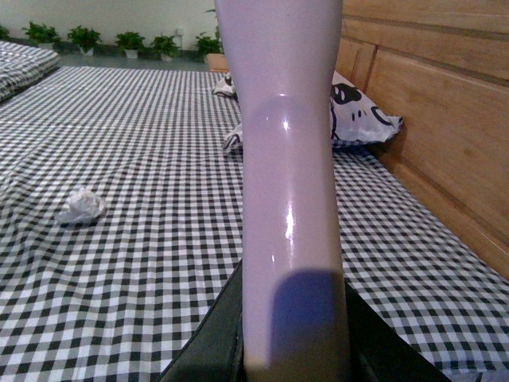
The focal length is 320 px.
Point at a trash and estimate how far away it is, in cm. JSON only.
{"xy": [80, 204], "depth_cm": 49.9}
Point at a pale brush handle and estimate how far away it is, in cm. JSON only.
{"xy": [289, 184], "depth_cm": 7.7}
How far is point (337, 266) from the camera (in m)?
0.073
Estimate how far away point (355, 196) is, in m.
0.656
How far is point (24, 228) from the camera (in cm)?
47.4
